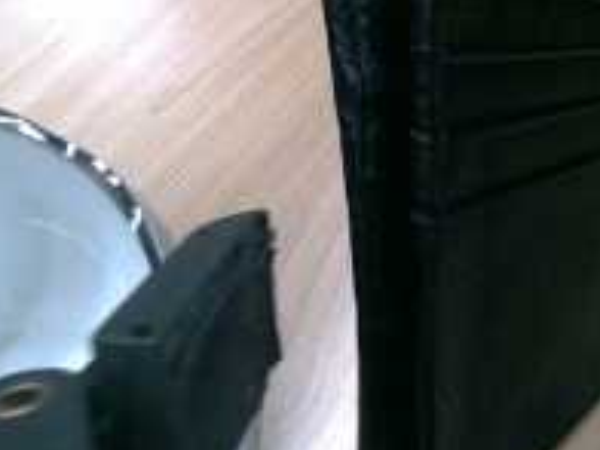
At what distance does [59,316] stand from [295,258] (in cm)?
8.3

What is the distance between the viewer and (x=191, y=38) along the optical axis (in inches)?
13.08

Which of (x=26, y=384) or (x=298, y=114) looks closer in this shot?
(x=26, y=384)

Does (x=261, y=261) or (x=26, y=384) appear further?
(x=261, y=261)

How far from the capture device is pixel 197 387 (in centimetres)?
7.6

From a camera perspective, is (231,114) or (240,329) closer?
(240,329)

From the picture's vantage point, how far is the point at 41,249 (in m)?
0.231

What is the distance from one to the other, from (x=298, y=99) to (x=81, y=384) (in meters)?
0.245

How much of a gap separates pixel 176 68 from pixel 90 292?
130mm

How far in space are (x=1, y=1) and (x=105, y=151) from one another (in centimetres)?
11.7

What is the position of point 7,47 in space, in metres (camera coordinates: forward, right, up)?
(0.340, -0.134, 0.084)

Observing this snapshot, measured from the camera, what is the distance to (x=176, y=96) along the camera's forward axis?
0.313m

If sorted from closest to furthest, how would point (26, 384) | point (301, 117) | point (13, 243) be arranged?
1. point (26, 384)
2. point (13, 243)
3. point (301, 117)

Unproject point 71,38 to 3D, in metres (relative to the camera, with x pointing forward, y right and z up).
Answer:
(0.340, -0.106, 0.089)

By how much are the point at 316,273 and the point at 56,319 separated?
0.089 m

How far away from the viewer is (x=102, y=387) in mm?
73

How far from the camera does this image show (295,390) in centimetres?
23.6

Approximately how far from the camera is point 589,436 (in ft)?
0.698

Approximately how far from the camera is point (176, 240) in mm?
274

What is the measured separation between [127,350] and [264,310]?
1.09 inches

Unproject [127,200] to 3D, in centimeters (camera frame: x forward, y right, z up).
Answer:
(17.8, -4.2, 0.6)

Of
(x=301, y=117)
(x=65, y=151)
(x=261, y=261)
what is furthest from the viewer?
(x=301, y=117)

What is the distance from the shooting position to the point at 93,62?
329 millimetres
